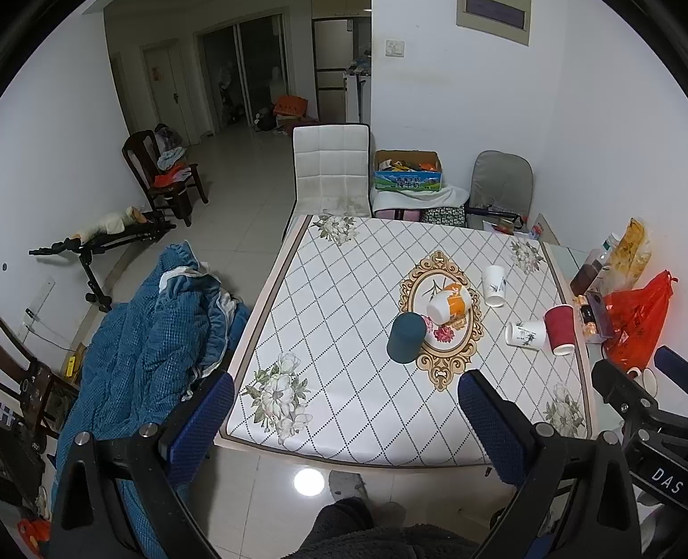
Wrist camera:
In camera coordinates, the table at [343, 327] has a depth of 0.60 metres.
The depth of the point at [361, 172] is 1.37 metres.
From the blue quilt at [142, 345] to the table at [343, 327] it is 0.90 metres.
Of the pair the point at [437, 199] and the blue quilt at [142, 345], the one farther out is the point at [437, 199].
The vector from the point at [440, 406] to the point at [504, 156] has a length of 1.38 metres.
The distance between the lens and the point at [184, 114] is 3.34 metres.
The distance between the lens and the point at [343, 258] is 0.74 metres.
